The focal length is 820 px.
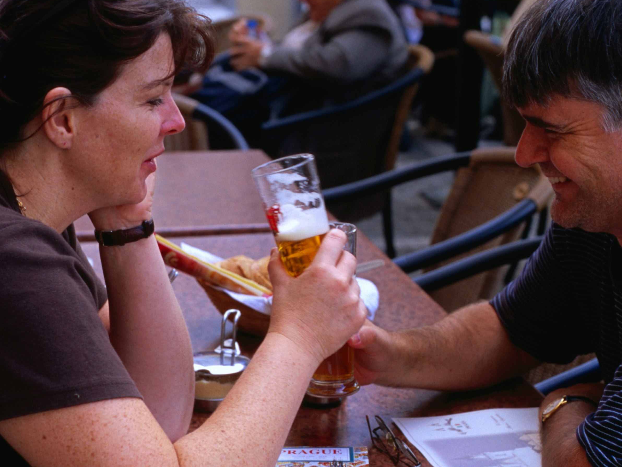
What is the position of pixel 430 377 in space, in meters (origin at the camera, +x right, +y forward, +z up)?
(0.21, 1.41, -0.25)

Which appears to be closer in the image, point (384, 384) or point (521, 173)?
point (384, 384)

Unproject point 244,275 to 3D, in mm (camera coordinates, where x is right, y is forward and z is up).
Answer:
(-131, 1609, -82)

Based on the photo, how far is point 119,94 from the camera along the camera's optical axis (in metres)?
1.13

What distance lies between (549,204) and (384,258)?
0.70 meters

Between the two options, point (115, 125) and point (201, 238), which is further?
point (201, 238)

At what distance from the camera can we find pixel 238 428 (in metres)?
0.99

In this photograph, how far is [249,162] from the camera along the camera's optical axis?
2.76m

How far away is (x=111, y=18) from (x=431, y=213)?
4065mm

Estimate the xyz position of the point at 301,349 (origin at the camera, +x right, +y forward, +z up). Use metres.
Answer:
(-0.01, 1.09, -0.15)

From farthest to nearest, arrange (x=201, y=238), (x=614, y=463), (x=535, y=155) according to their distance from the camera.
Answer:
1. (x=201, y=238)
2. (x=535, y=155)
3. (x=614, y=463)

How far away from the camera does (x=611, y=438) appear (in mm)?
1062

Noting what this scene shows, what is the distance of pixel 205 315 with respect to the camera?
168 centimetres

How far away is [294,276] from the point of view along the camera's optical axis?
123 cm

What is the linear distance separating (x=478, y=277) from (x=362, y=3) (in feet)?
6.98

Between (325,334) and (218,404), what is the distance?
298 millimetres

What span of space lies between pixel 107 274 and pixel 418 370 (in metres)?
0.55

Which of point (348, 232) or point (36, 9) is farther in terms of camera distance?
point (348, 232)

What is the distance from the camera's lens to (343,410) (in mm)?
1354

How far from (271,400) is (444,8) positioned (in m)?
5.85

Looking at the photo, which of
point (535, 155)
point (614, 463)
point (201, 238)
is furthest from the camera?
point (201, 238)

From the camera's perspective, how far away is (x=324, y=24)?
4.14 m

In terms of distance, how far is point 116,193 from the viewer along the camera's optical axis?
1200 mm
